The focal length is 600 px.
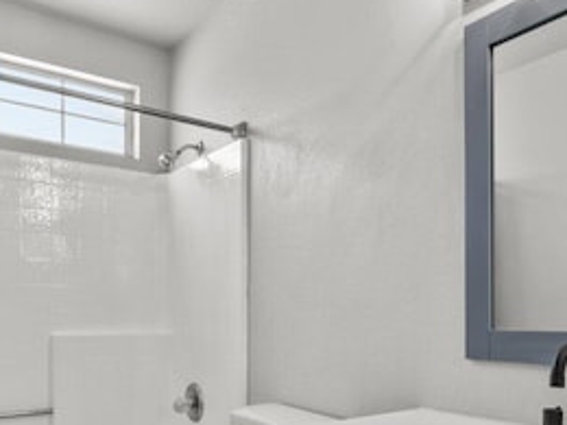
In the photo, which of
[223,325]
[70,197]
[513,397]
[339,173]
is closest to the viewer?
[513,397]

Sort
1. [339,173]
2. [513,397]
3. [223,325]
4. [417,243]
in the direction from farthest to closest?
[223,325], [339,173], [417,243], [513,397]

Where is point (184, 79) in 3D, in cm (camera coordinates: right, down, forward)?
(-45, -62, 316)

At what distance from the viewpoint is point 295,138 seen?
217 cm

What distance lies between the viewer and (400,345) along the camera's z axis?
1.61m

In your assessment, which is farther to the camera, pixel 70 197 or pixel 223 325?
pixel 70 197

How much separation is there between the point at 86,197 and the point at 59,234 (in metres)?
0.21

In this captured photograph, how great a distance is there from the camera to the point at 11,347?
269 centimetres

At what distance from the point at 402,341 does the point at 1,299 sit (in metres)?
1.87

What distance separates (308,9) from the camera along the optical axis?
2188mm

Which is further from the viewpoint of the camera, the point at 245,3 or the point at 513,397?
the point at 245,3

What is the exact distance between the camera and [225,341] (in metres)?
2.44

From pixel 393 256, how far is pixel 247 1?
140cm

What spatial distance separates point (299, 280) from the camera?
2070 millimetres

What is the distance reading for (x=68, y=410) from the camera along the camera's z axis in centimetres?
274

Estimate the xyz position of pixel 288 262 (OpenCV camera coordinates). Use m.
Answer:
(0.03, 0.19, 2.14)

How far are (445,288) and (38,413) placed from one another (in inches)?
79.9

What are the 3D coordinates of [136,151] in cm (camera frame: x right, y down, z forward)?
(-72, -28, 328)

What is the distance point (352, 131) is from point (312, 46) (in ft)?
1.33

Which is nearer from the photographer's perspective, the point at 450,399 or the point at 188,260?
the point at 450,399

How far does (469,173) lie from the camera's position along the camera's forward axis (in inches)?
56.4

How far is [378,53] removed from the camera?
182cm

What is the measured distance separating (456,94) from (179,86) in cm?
194
